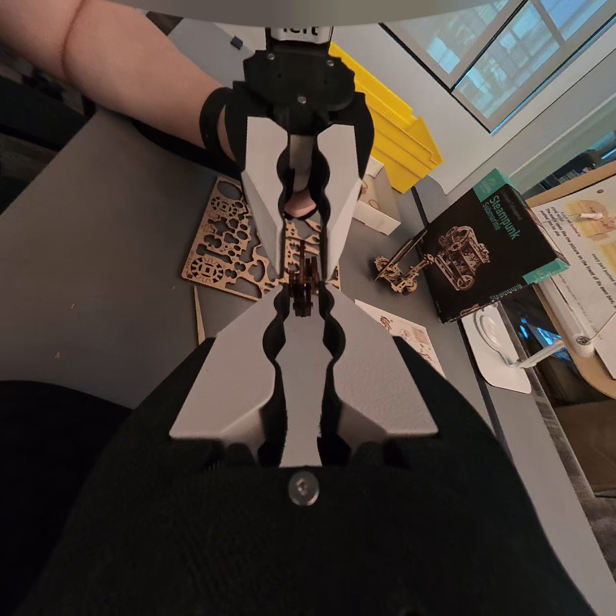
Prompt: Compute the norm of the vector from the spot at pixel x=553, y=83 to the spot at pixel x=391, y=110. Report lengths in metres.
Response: 3.152 metres

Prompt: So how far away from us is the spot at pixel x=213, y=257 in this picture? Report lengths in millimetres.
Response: 265 millimetres

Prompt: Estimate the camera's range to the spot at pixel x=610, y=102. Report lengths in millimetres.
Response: 2277 millimetres

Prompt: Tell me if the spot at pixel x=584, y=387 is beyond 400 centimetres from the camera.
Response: no

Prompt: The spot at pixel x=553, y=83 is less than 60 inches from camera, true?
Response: no

